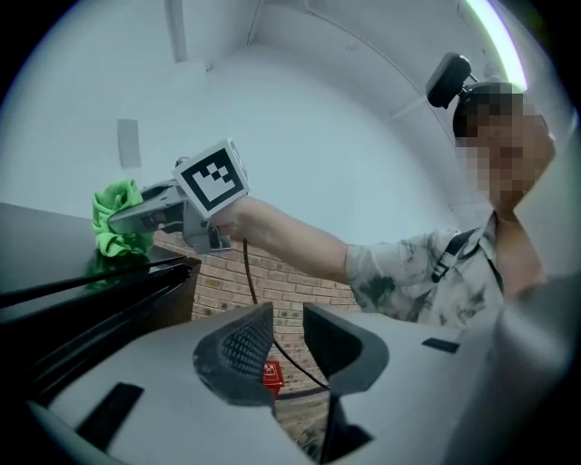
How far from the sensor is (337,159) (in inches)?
30.70

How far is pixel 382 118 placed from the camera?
106.3 centimetres

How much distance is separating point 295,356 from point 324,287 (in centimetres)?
56.5

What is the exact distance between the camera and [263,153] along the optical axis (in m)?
0.62

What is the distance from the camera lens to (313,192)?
0.71 metres

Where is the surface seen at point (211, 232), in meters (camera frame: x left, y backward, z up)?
(0.114, -0.185, 0.001)

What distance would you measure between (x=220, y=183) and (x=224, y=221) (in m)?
0.07

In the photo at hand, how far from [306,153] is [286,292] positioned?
2.738 ft

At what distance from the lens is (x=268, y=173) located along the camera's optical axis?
0.63 meters

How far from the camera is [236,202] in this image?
0.579 ft

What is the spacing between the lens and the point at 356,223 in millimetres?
819

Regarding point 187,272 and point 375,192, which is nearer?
point 187,272

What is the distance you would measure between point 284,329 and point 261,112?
133.5 centimetres

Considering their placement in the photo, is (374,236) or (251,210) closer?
(251,210)

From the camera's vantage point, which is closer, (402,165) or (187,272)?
(187,272)

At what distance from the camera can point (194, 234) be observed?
162 millimetres

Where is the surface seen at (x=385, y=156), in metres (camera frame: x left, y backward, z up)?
(-0.857, -0.992, 0.694)
